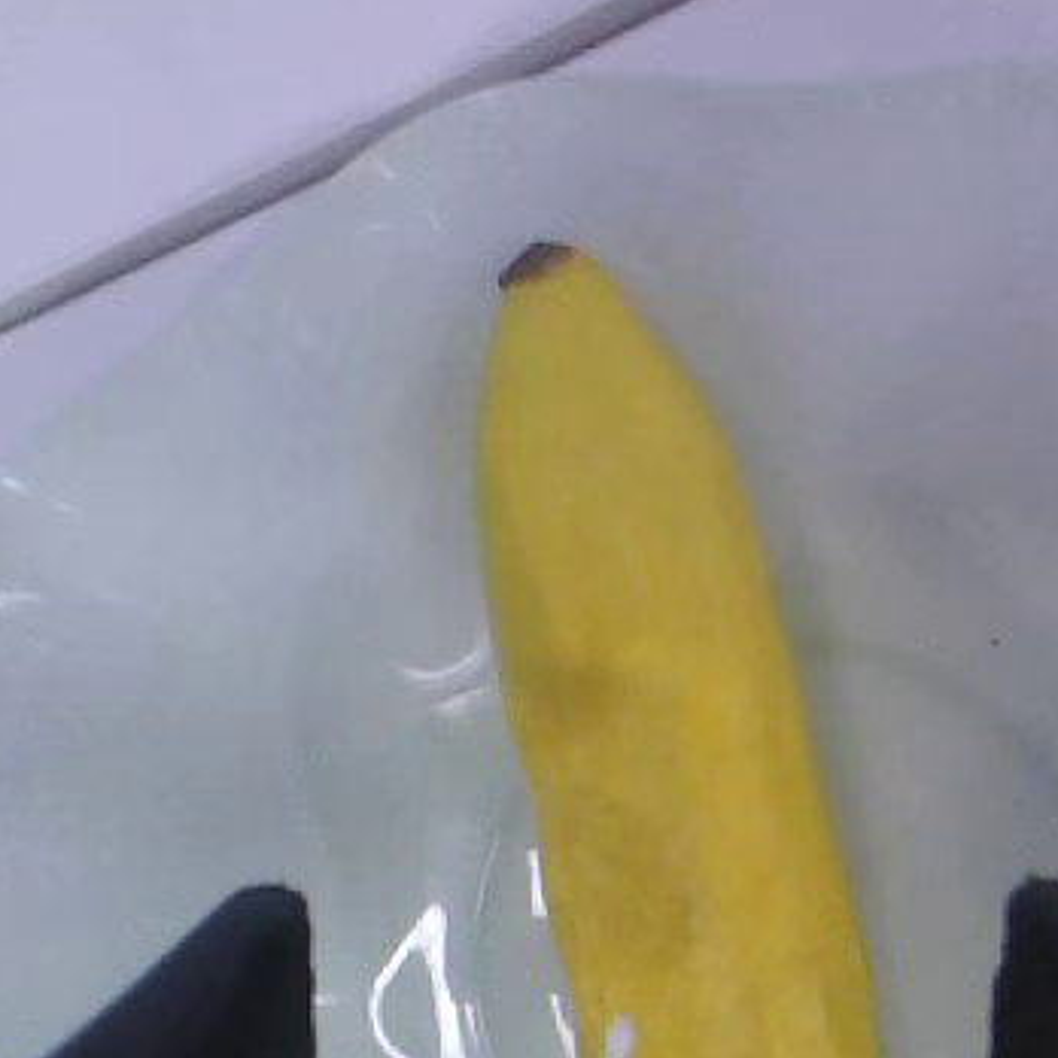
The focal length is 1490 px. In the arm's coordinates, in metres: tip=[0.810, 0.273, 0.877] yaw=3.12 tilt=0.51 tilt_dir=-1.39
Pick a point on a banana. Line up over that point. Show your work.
Banana: at (728, 1044)
Going straight down, the gripper lands at: (697, 932)
Offset right in the picture ~ 0.003 m
Offset up in the picture ~ -0.013 m
Picture right, in the arm's axes = (cos(yaw), sin(yaw)) = (cos(3.12), sin(3.12)) = (-1.000, 0.022)
Picture up, in the arm's axes = (-sin(yaw), cos(yaw)) = (-0.022, -1.000)
Move = offset right * picture right + offset up * picture up = 0.003 * (-1.000, 0.022) + (-0.013) * (-0.022, -1.000) = (-0.003, 0.013) m
Goal = tip + move = (0.810, 0.273) + (-0.003, 0.013) = (0.807, 0.286) m
Distance to move = sqrt((-0.003)**2 + 0.013**2) = 0.013 m
Already lined up (within 0.02 m)? 0.013 < 0.02, so yes
